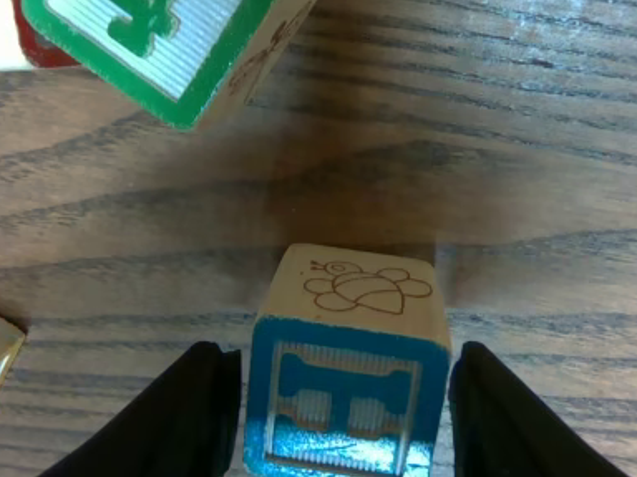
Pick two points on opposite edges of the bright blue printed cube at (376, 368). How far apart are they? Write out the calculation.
Actual size ≈ 2.9 cm
Opposite edges: (253, 358), (446, 374)
Size in pixels = √((446 − 253)² + (374 − 358)²) = 194 px
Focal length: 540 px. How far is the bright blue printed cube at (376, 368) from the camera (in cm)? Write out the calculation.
Distance = focal length × actual size / size in pixels = 540 × 2.9 / 194 = 8.1 cm
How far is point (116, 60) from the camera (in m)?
0.07
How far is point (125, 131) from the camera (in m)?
0.11
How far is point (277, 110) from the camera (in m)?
0.10
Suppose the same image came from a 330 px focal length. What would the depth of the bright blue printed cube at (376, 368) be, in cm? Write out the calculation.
Distance = focal length × actual size / size in pixels = 330 × 2.9 / 194 = 4.9 cm
